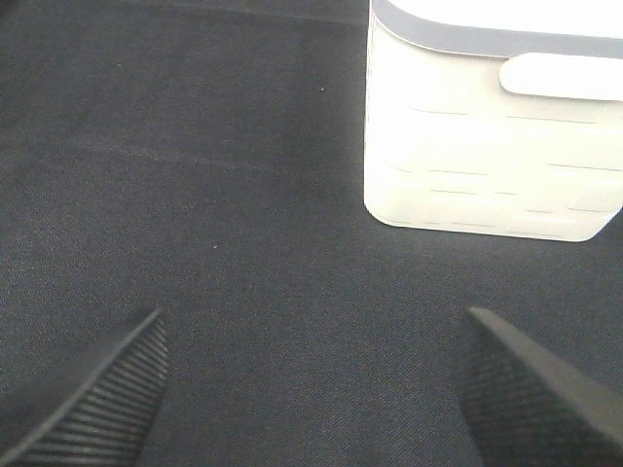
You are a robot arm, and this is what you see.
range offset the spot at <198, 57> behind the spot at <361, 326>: 19.1 cm.
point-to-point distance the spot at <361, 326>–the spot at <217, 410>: 12.1 cm.
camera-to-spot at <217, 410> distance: 33.8 cm.
